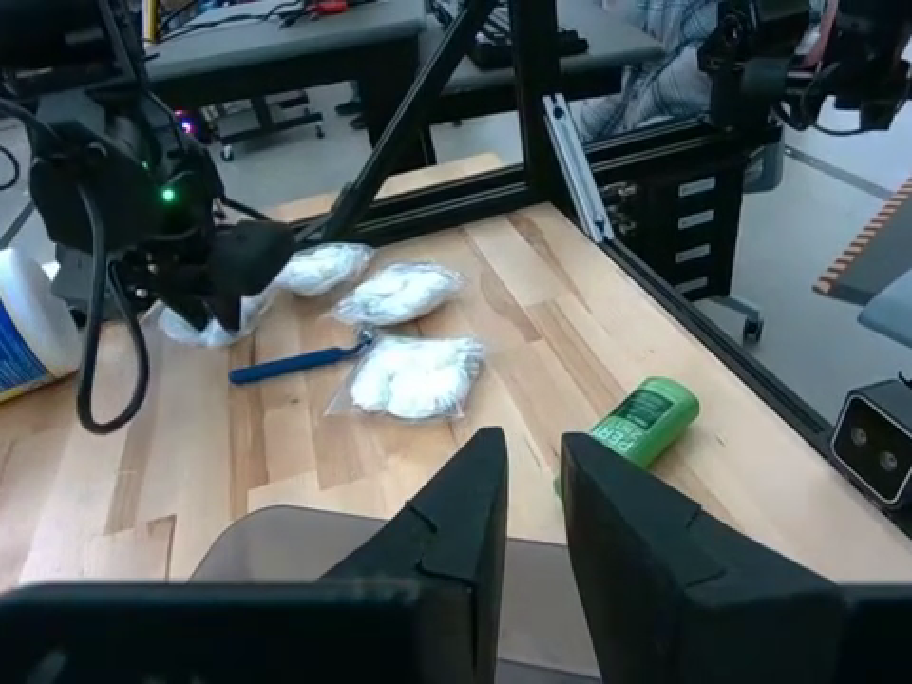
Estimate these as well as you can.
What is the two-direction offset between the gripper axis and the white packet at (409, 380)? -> Go 5.6 cm to the left and 10.6 cm down.
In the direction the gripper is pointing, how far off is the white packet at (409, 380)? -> 28.2 cm forward.
